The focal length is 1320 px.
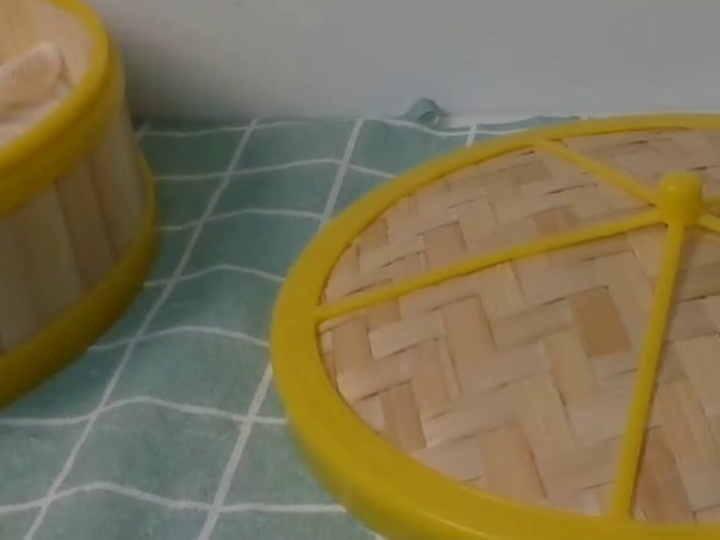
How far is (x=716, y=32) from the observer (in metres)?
0.539

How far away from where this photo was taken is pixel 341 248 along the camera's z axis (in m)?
0.457

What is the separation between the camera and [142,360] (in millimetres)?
441

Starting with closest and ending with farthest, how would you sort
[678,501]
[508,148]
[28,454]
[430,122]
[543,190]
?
[678,501], [28,454], [543,190], [508,148], [430,122]

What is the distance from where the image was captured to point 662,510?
0.323m

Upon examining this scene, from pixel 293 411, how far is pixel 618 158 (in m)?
0.161

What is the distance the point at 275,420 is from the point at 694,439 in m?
0.130

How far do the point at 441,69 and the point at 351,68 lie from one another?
3.8 centimetres

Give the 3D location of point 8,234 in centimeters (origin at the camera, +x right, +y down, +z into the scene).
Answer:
(-10.2, -1.0, 41.9)

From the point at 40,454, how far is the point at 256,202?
0.498 ft

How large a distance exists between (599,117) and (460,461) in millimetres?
259

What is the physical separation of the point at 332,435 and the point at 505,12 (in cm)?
24.5

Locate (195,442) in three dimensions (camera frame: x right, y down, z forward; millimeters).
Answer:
(-48, 51, 401)

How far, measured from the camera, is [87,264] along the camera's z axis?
0.449 m

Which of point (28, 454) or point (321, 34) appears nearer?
point (28, 454)

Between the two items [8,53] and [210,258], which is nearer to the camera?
[210,258]

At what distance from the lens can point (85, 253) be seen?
0.449 metres

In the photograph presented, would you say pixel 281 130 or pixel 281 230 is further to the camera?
pixel 281 130

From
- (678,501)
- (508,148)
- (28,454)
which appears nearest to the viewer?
(678,501)

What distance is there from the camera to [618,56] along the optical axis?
1.814 ft

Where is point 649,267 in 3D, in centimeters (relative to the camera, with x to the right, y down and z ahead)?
(8.6, -0.1, 39.2)

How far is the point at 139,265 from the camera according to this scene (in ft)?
1.575

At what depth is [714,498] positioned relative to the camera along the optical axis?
1.062 feet
